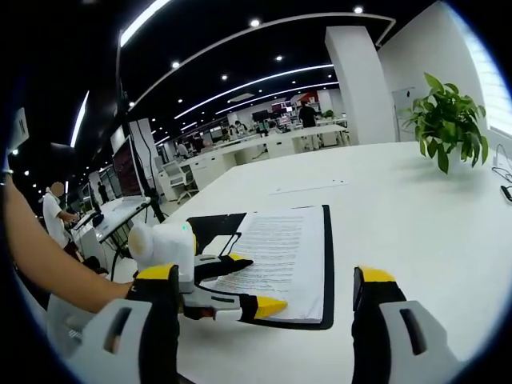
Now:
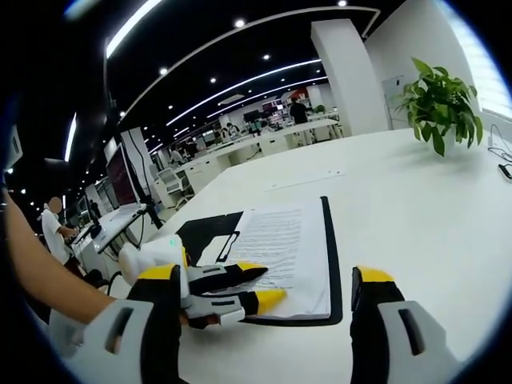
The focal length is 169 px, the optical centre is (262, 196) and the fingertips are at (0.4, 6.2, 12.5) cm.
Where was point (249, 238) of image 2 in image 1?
[250, 240]
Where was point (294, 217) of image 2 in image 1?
[295, 223]
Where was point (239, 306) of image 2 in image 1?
[238, 306]
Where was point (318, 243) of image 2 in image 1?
[316, 250]
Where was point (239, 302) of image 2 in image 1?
[239, 303]
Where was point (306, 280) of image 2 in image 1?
[302, 285]
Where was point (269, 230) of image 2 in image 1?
[269, 234]
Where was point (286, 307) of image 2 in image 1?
[282, 310]
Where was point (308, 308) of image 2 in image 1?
[303, 312]
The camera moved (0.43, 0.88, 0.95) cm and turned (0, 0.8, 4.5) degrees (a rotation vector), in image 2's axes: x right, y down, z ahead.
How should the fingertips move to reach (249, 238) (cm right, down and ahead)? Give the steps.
Same point in image 1: (250, 240)
Lens distortion: small
With the camera's turn undone = (250, 240) rotated by (0, -0.8, -4.5) degrees = (251, 241)
Disparity in y = 241 − 238 = 3 px, too small to triangulate
Estimated depth ≈ 34.9 cm
Right of the camera ≈ -2.8 cm
Down from the camera ≈ 9.0 cm
Offset = (right, down, depth) − fingertips = (-2.8, 9.0, 34.9) − (0.4, 6.2, 12.5) = (-3.2, 2.8, 22.4) cm
Would closing now pinch that exact spot? no
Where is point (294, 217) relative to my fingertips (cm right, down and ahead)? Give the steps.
Same point in image 1: (295, 223)
Lens distortion: small
With the camera's turn undone = (295, 223) rotated by (0, -0.8, -4.5) degrees = (295, 220)
Disparity in y = 220 − 217 = 3 px, too small to triangulate
Estimated depth ≈ 36.8 cm
Right of the camera = (x − centre x) × depth / focal length = (294 − 262) × 36.8 / 169 = 7.0 cm
Down from the camera = (y − centre y) × depth / focal length = (217 − 196) × 36.8 / 169 = 4.6 cm
Offset = (right, down, depth) − fingertips = (7.0, 4.6, 36.8) − (0.4, 6.2, 12.5) = (6.6, -1.6, 24.3) cm
Would closing now pinch that exact spot? no
